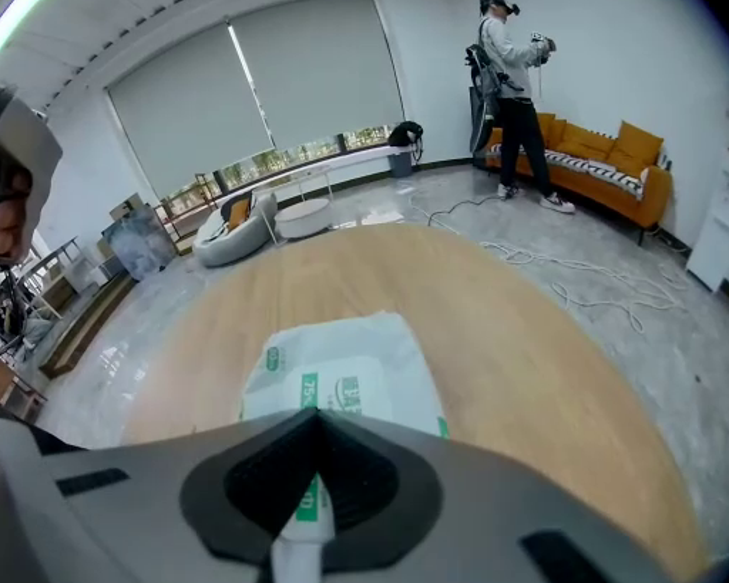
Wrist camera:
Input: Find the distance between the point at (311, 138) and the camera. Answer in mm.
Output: 2371 mm
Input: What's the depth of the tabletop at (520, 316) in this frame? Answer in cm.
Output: 19.9 cm
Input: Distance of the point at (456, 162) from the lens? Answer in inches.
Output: 116.0 in
